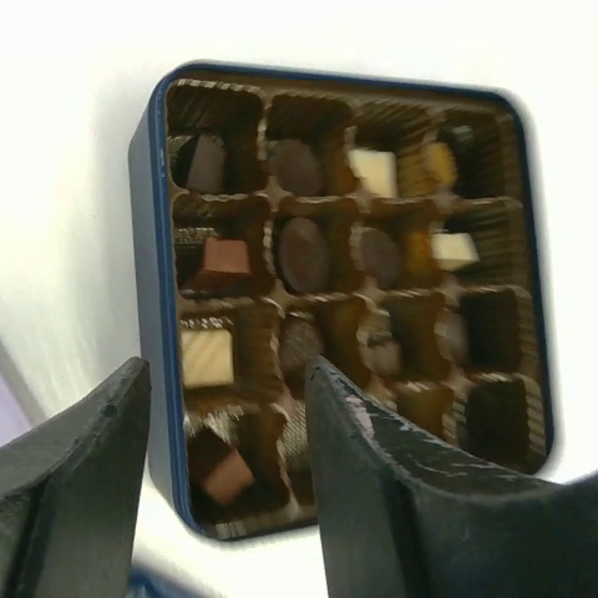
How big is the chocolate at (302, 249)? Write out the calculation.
Physical size ≈ 3.5 cm
Edge pixels: (302, 218), (302, 293)
Apparent size = 293 − 218 = 75 px
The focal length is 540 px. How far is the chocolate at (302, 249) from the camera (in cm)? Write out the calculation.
Depth = focal length × physical size ÷ apparent size = 540 × 3.5 ÷ 75 = 25.2 cm
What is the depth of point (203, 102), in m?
0.219
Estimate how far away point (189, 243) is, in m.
0.225
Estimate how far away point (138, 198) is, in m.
0.229
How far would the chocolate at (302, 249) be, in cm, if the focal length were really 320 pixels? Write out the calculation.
Depth = focal length × physical size ÷ apparent size = 320 × 3.5 ÷ 75 = 14.9 cm
